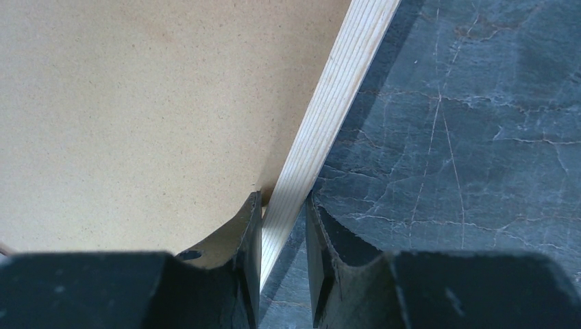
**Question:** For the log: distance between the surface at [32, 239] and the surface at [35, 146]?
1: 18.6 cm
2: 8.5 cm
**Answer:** 2

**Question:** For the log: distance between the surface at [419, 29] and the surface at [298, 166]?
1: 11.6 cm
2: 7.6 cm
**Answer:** 2

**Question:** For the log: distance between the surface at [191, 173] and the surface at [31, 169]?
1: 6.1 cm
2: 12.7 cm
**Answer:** 2

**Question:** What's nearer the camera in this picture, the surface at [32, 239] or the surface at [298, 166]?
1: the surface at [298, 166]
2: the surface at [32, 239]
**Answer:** 1

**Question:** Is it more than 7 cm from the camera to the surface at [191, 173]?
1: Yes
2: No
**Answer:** 1

